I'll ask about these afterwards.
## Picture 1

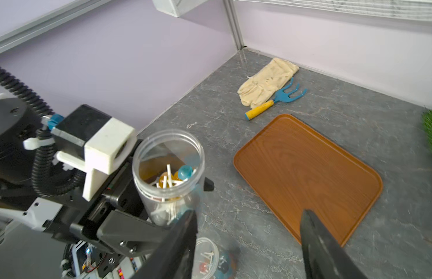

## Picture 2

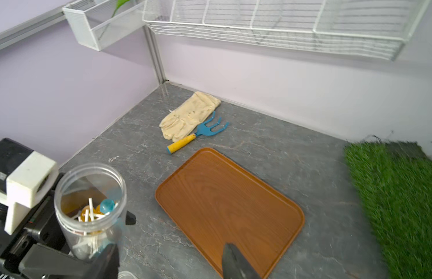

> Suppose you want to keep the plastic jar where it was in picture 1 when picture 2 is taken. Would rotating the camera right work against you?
yes
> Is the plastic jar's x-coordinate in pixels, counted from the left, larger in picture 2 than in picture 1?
no
